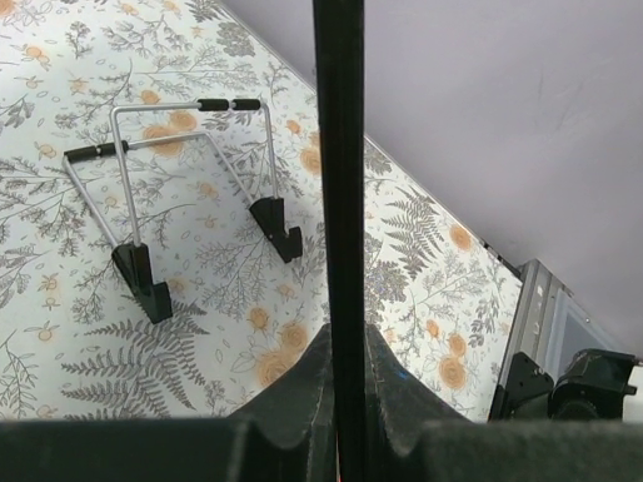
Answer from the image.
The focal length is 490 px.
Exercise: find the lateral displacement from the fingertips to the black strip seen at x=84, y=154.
Left by 24.5 centimeters
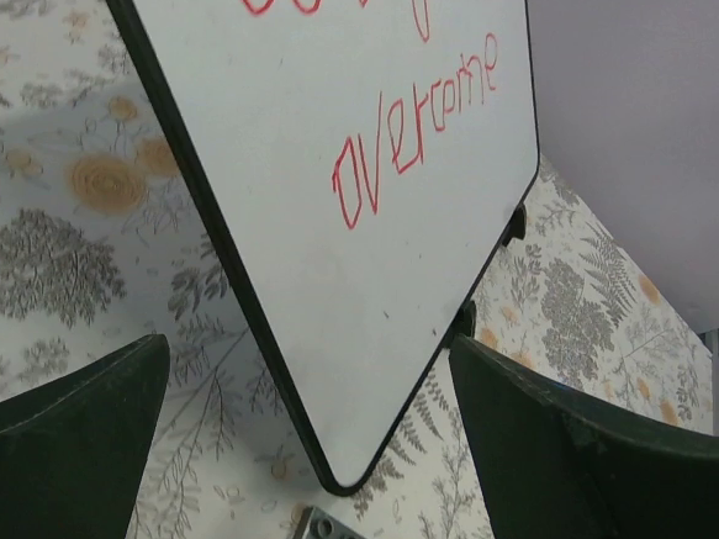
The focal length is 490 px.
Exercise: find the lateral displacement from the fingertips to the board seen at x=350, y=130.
Right by 1.7 centimeters
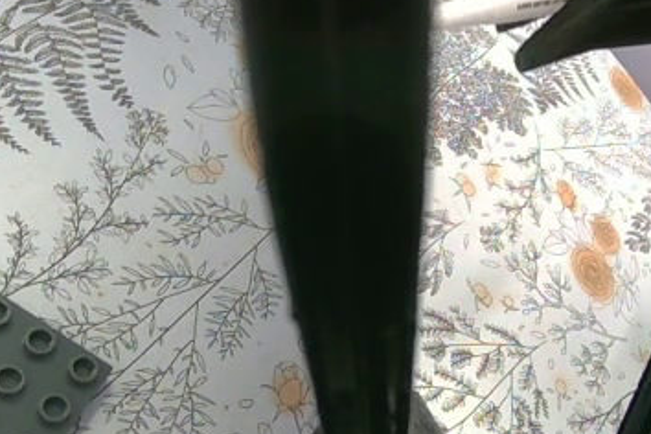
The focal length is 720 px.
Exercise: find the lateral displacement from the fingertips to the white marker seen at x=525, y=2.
Right by 4.4 centimeters
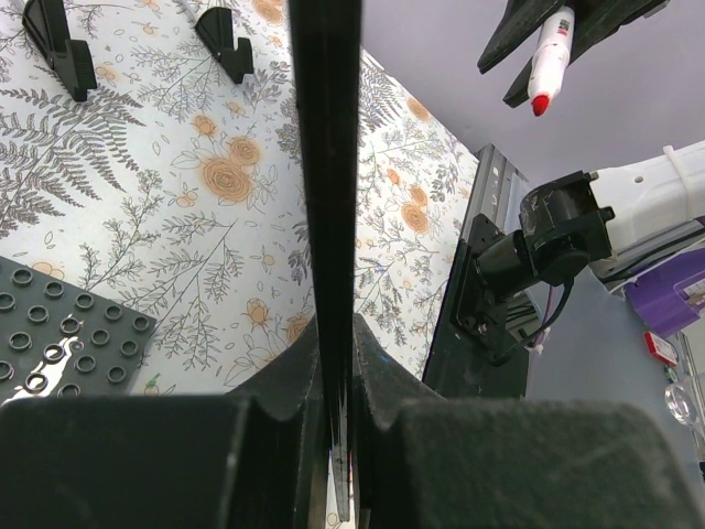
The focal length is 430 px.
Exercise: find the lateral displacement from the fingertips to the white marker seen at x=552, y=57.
Right by 5.9 centimeters
